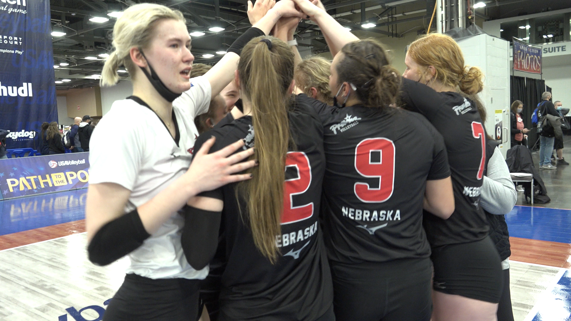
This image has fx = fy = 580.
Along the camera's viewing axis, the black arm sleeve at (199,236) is 5.5ft out.
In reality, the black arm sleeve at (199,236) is 0.3ft wide.
